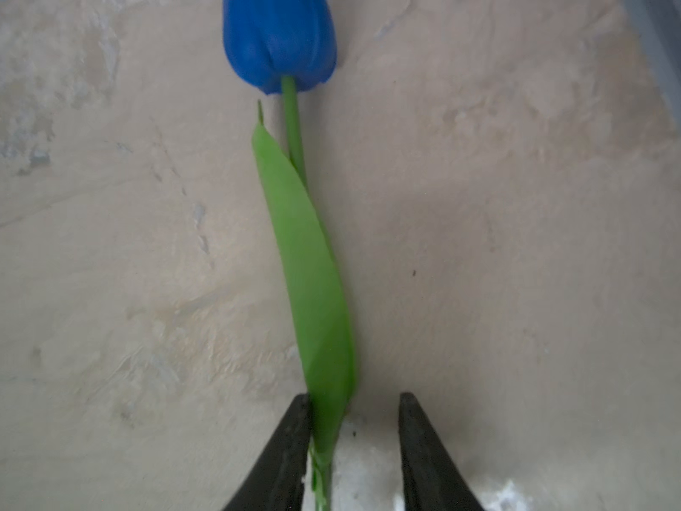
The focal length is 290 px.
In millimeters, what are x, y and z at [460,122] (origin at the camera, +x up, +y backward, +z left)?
(44, -100, -43)

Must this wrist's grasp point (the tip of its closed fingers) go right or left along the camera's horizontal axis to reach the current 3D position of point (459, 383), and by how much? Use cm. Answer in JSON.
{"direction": "right", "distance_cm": 3.6}

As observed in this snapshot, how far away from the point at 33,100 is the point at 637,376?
255 mm

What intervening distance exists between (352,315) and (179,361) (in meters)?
0.070

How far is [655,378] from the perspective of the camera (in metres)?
0.085

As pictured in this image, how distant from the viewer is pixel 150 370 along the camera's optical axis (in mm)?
117

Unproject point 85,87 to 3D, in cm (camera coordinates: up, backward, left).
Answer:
(6.8, -13.0, 11.0)

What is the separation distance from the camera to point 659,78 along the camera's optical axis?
0.290 feet

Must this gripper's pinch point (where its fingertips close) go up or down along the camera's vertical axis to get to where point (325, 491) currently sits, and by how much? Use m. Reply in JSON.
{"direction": "down", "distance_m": 0.028}

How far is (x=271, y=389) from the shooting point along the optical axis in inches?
4.24

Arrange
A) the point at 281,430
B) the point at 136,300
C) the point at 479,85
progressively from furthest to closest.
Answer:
the point at 136,300, the point at 479,85, the point at 281,430

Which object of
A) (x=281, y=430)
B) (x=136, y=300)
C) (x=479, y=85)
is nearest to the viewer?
(x=281, y=430)

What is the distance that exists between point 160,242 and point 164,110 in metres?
0.051

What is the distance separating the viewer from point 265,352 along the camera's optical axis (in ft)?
0.357

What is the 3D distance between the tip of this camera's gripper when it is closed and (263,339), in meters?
0.041

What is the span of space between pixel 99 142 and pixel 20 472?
0.131 metres

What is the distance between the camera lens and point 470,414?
94 mm

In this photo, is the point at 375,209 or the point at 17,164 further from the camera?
the point at 17,164

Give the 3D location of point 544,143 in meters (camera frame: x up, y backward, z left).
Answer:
(0.036, -0.094, -0.070)

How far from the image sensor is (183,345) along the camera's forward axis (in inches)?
4.54

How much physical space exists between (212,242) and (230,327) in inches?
1.24

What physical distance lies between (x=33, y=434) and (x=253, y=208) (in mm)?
128

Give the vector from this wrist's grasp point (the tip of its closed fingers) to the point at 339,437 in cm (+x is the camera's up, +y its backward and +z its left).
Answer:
(-1.1, -0.7, 0.4)

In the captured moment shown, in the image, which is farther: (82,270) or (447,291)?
(82,270)

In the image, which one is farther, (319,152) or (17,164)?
(17,164)

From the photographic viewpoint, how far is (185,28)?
12.1cm

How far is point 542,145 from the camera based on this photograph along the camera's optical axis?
3.70 inches
